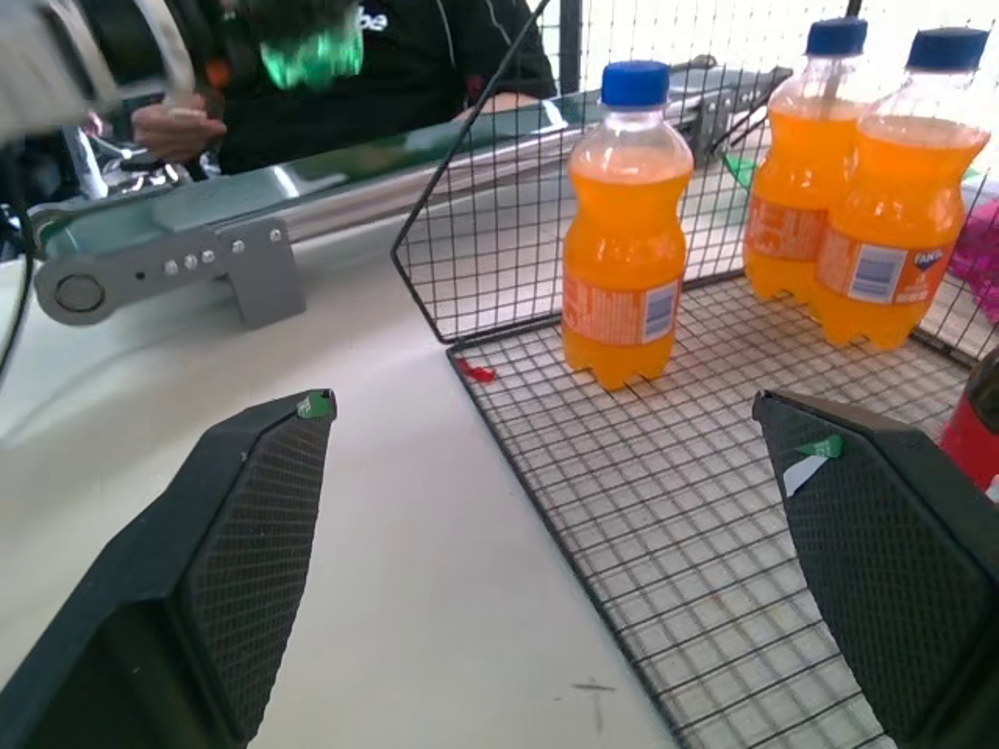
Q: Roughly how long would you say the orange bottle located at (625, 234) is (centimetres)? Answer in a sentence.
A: The actual length of the orange bottle located at (625, 234) is close to 16.2cm.
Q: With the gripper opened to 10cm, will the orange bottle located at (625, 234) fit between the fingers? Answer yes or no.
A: Yes
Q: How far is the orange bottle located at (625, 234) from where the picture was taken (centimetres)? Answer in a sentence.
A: The distance from the camera to the orange bottle located at (625, 234) is 29.2cm.
